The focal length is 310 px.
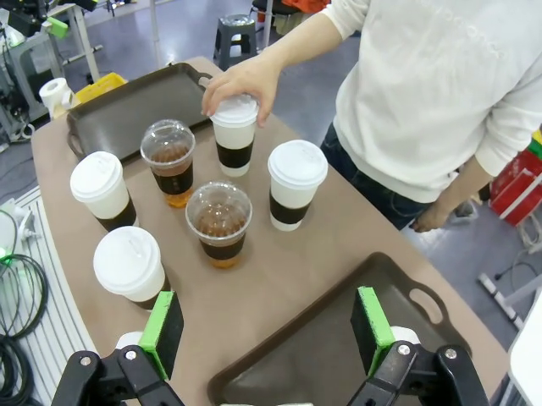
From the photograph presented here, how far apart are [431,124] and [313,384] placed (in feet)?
1.59

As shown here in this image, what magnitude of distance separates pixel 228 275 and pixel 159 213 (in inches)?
7.31

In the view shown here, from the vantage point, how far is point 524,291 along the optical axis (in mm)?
1300

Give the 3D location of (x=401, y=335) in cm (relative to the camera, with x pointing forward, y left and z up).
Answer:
(10.2, -4.9, -4.7)

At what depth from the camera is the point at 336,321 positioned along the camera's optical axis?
48.1 cm

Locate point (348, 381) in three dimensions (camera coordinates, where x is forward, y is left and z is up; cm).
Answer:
(42.7, -12.3, -27.3)

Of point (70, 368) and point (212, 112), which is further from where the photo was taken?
point (212, 112)

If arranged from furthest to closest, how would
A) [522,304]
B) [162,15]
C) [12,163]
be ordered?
1. [162,15]
2. [12,163]
3. [522,304]

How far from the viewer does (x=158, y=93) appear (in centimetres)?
76.6

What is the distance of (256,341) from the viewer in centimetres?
45.7

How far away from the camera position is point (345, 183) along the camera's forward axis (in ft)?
2.12

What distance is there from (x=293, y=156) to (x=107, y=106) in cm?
59.7

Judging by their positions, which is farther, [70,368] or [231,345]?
[231,345]

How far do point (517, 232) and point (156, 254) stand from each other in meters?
2.46

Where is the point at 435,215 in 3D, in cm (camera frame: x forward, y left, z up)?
(68.1, -40.4, -1.0)

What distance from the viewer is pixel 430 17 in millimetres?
370

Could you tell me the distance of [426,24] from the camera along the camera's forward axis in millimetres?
385

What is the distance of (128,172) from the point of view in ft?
2.02

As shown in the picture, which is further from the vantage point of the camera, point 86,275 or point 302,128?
point 302,128

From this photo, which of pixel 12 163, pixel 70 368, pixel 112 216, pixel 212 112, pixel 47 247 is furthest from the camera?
pixel 12 163

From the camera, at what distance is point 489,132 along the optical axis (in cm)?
45.7

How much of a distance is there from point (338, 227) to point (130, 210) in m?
0.38

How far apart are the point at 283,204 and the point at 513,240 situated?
216.4 centimetres
